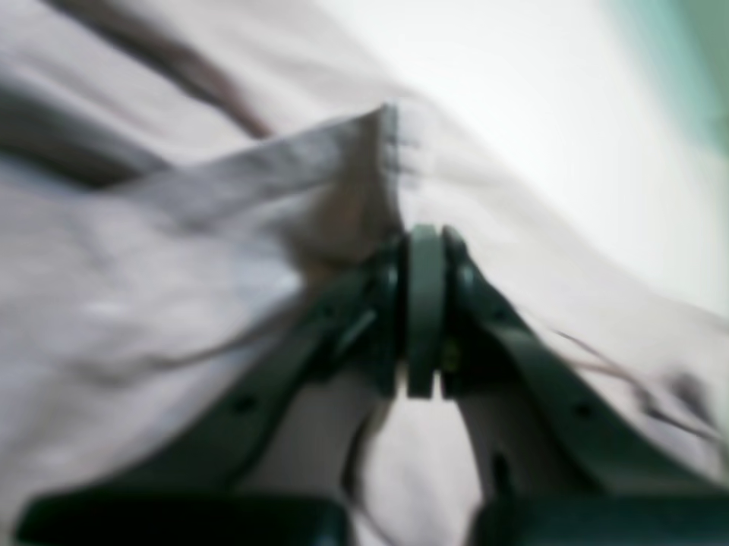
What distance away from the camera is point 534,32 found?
0.903ft

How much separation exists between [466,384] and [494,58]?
0.23 metres

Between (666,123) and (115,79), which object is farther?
(666,123)

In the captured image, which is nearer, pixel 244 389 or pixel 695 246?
pixel 244 389

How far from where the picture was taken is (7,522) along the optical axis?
0.409ft

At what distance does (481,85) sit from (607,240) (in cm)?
16.3

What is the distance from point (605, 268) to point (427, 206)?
0.18 m

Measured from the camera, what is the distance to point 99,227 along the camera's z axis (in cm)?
14.2

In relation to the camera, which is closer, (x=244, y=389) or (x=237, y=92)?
(x=244, y=389)

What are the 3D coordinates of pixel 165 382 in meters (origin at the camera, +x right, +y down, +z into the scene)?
(-0.066, 0.037, 0.146)

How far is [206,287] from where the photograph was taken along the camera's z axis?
0.490 feet

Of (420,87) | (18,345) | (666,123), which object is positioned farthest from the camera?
(666,123)

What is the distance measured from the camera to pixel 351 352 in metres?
0.08

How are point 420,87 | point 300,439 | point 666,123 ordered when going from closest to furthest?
1. point 300,439
2. point 420,87
3. point 666,123

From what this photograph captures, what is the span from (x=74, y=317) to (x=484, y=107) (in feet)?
0.73

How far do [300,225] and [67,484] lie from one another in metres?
0.11

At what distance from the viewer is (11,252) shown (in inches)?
5.18

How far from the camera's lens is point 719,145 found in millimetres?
477

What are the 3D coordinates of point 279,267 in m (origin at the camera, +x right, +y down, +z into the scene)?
(-0.030, -0.002, 0.157)

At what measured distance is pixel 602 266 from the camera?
11.72 inches

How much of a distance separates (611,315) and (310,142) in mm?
266

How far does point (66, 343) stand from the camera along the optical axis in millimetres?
134

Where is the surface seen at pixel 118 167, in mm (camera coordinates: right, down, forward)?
(-78, -34, 142)
